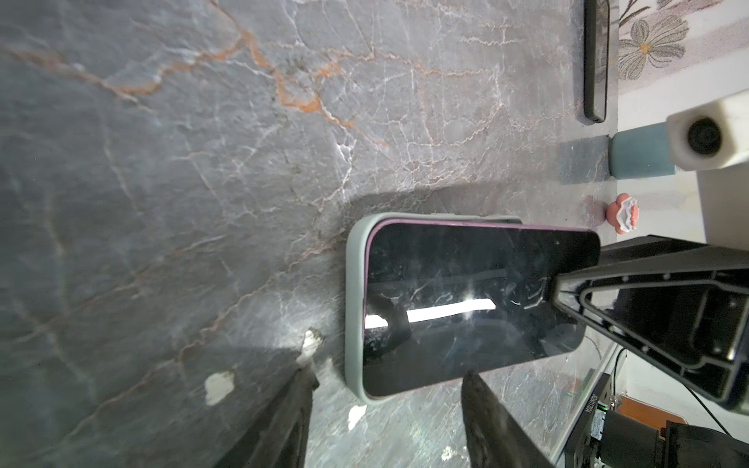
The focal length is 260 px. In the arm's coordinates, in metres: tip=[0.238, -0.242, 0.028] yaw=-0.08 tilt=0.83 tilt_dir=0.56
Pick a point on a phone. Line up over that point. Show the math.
Phone: pixel (448, 278)
Where the gripper would land: (359, 367)
Offset right in the picture ≈ 0.039 m
Offset up in the picture ≈ 0.030 m
Picture right, in the arm's axes = (cos(yaw), sin(yaw)) = (cos(-0.08), sin(-0.08)) = (0.997, -0.080)
Picture up, in the arm's axes = (-sin(yaw), cos(yaw)) = (0.080, 0.997)
Move = offset right · picture right + offset up · picture up = 0.039 · (0.997, -0.080) + 0.030 · (0.080, 0.997) = (0.041, 0.027) m
Target = tip + move = (0.238, -0.242) + (0.041, 0.027) = (0.279, -0.215) m
Length of the move = √(0.041² + 0.027²) = 0.049 m
Lined up already (within 0.02 m)? 0.049 ≥ 0.02, so no
